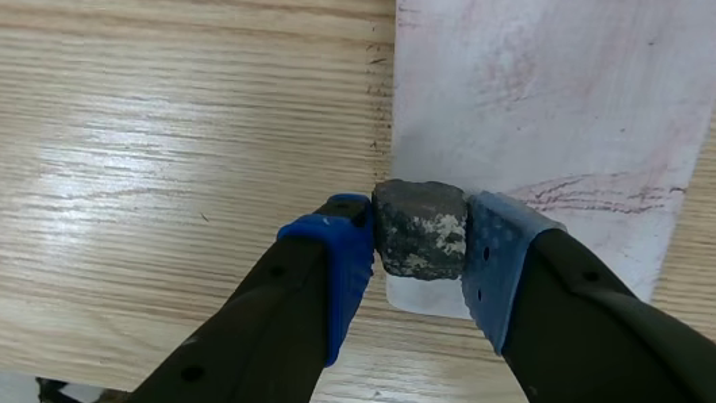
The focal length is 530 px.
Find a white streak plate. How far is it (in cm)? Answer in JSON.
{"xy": [568, 43], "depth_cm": 10.0}
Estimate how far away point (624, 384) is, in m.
0.08
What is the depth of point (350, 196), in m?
0.14
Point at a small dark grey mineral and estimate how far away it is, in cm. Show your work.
Position in the image: (422, 230)
Edge pixels: (374, 228), (464, 232)
Apparent span = √((464 − 374)² + (232 − 228)²) = 90 px
True span ≈ 2.3 cm
Depth = focal length × true span / apparent span = 530 × 2.3 / 90 = 13.5 cm
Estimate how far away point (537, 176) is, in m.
0.11
